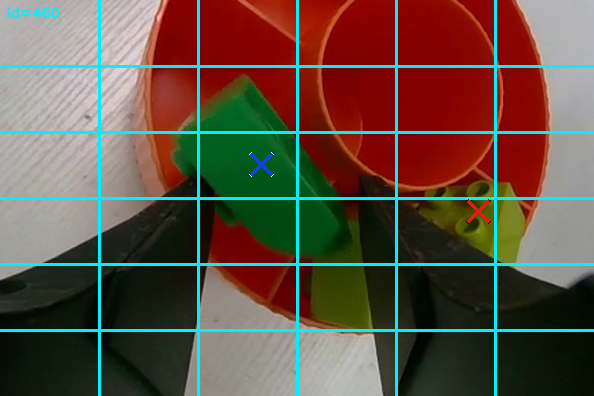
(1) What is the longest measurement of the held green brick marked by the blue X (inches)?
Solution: 1.9 inches.
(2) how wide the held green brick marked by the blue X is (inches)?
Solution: 1.1 inches.
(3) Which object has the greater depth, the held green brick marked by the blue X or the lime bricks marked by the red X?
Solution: The lime bricks.
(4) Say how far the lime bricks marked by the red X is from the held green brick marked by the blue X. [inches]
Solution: 3.4 inches.
